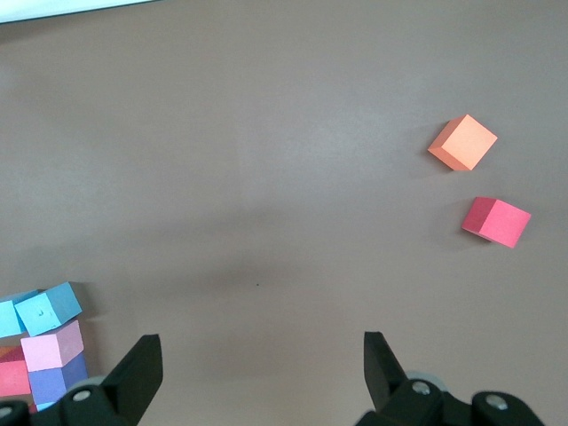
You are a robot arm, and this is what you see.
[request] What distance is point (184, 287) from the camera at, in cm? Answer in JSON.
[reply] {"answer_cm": 62.2}
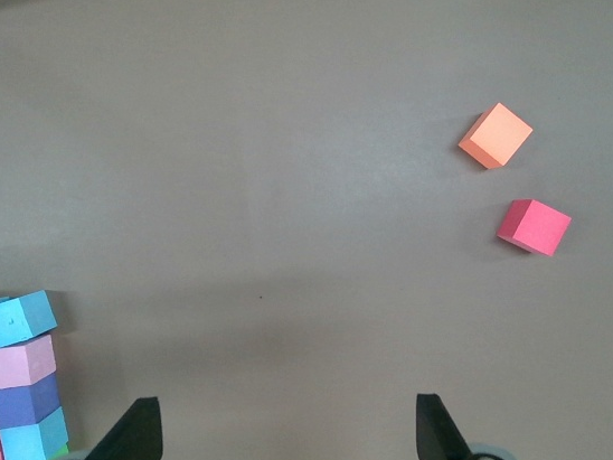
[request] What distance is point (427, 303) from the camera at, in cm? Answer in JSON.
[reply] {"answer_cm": 65.9}
